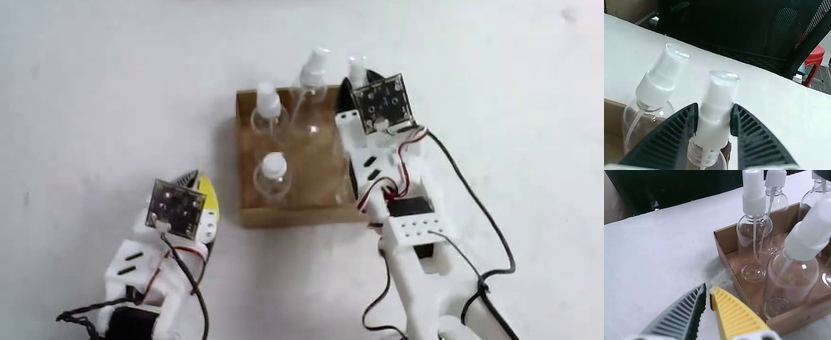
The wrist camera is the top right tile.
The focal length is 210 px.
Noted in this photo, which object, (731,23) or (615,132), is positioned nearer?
(615,132)

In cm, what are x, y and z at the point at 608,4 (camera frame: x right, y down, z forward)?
(-57.0, -42.1, 109.0)

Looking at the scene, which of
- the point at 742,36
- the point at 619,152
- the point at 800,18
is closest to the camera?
the point at 619,152

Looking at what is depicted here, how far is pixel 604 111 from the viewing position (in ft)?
0.757

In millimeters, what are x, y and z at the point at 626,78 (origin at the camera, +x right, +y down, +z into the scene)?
(-137, -10, 320)

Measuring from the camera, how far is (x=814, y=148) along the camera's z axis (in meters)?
0.309

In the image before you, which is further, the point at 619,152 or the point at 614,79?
the point at 614,79

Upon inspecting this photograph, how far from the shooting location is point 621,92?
0.299 m

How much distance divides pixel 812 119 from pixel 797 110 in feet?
0.094

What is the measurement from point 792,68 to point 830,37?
1.610 m

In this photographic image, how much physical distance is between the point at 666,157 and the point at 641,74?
0.881ft

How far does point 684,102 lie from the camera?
12.69 inches

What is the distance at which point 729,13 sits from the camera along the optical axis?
20.23 inches

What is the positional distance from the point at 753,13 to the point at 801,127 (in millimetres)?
287

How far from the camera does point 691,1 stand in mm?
536

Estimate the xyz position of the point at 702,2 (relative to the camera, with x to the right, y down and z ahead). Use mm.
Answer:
(-37, -207, 525)

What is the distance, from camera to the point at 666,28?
63.1 centimetres

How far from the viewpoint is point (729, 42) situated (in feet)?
1.867

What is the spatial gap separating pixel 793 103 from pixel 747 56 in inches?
9.44

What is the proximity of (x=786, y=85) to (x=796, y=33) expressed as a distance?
0.152 metres

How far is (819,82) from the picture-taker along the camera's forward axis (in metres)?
1.766

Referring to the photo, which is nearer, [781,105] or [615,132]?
[615,132]

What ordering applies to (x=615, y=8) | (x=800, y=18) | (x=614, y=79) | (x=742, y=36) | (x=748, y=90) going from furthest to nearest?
1. (x=615, y=8)
2. (x=742, y=36)
3. (x=800, y=18)
4. (x=748, y=90)
5. (x=614, y=79)
